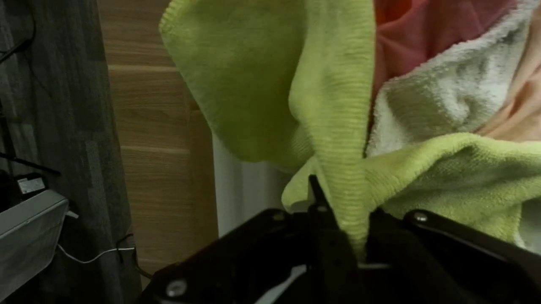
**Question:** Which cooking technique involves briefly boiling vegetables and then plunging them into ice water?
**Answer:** Blanching

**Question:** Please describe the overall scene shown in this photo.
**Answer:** A black gripper at the bottom of the view is holding a yellow-green cloth above a wooden surface. Other cloths in white, pink and peach tones lie on the right. A dark floor with a grey object and some cables is visible on the left.

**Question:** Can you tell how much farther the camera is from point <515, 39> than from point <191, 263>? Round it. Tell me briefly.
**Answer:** Looks like 0.08 metres.

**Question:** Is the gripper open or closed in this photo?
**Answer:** The gripper appears to be closed on a piece of yellow-green cloth.

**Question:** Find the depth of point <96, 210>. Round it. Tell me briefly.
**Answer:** Maybe 1.70 metres.

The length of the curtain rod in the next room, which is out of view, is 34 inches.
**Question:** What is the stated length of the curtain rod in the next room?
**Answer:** 34 inches

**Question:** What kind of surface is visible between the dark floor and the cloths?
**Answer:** A brown wood-grain surface

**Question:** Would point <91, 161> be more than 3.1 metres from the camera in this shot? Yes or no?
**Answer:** no

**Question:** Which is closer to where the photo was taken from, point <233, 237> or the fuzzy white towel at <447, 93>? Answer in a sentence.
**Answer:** Point <233, 237> is closer to the camera.

